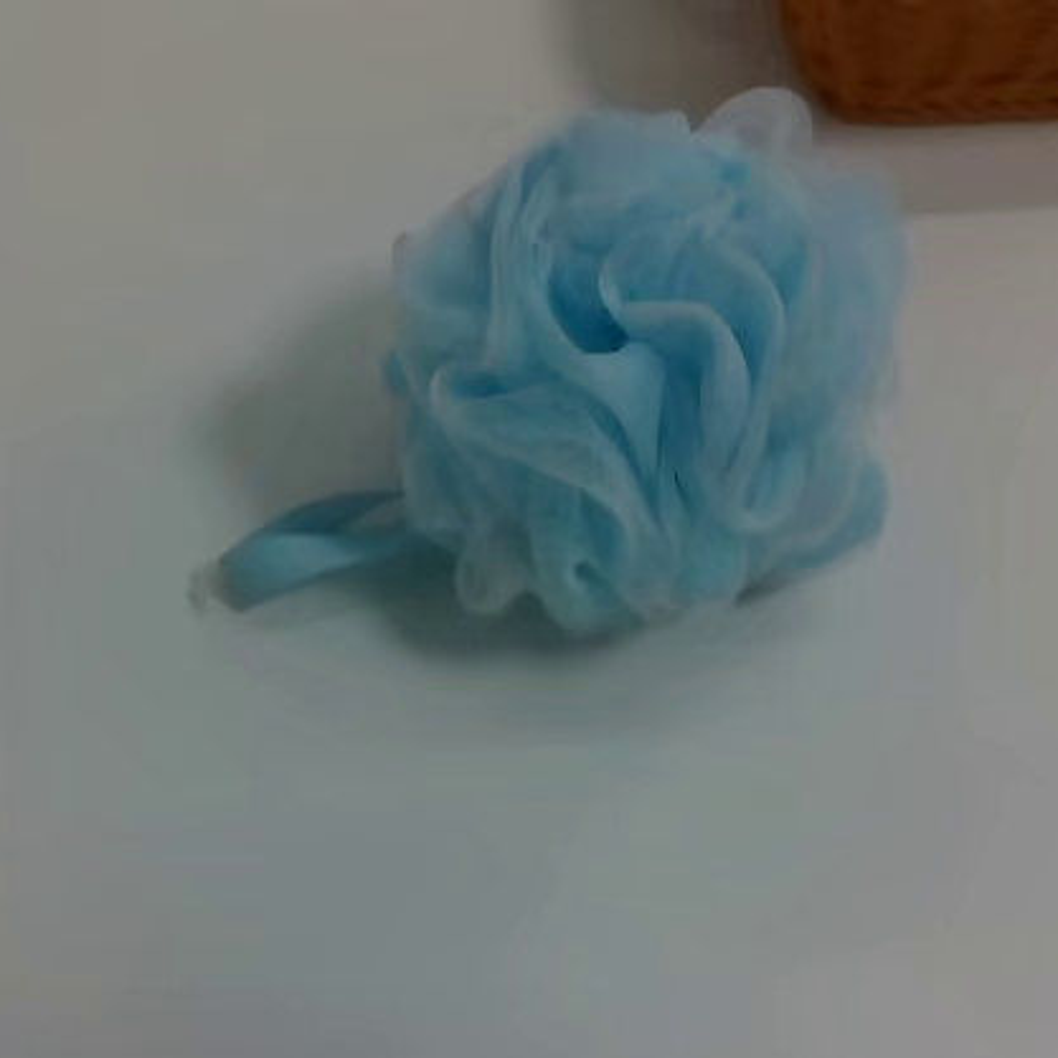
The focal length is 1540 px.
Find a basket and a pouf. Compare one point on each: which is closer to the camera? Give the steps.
Basket: pixel (1011, 57), depth ≈ 49.7 cm
Pouf: pixel (643, 369), depth ≈ 35.3 cm
Comparison: 35.3 < 49.7
Answer: pouf
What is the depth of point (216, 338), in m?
0.48
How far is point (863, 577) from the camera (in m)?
0.43
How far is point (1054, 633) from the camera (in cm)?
42.5
